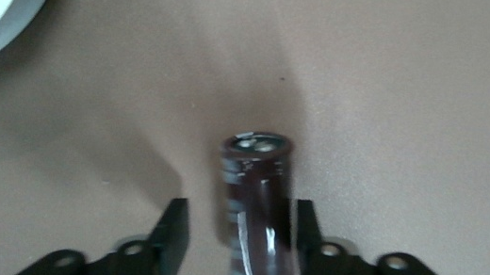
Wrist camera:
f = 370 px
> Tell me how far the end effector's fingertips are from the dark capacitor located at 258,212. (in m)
0.037 metres
